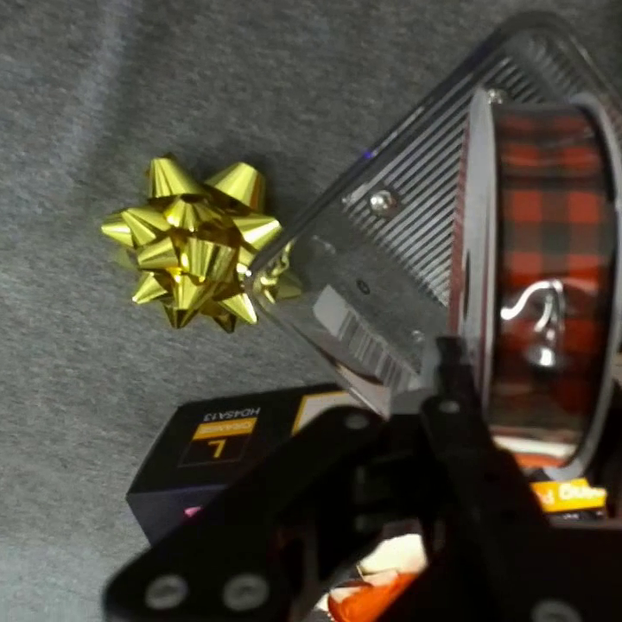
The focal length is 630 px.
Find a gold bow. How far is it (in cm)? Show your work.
Pixel: (194, 236)
Edge pixels: (103, 233), (259, 251)
Apparent span = √((259 - 103)² + (251 - 233)²) = 157 px
Physical span ≈ 5.5 cm
Depth = focal length · physical span / apparent span = 630 · 5.5 / 157 = 22.1 cm
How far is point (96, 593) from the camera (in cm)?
35.5
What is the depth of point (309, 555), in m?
0.10
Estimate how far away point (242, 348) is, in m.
0.27
